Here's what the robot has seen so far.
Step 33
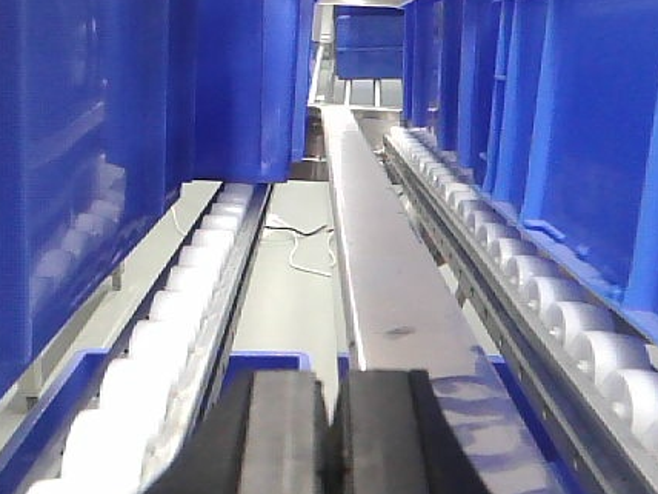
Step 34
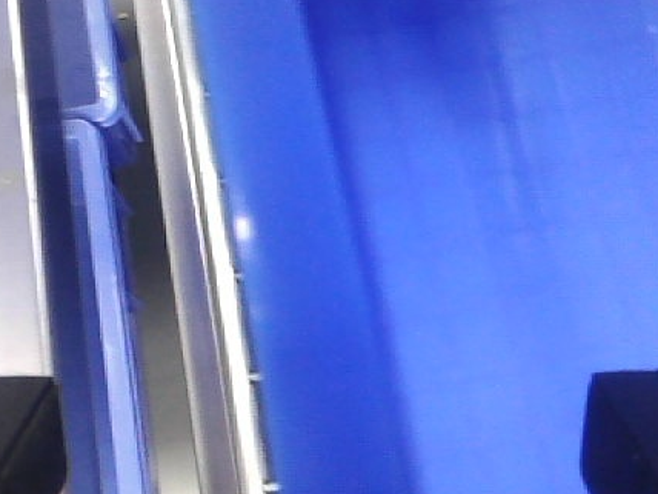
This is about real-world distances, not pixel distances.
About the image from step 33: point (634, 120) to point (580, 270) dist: 71mm
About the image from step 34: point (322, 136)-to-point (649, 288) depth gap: 104mm
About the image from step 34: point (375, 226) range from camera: 269mm
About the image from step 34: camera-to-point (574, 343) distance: 261mm
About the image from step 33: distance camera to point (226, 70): 547mm
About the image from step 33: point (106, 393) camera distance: 282mm
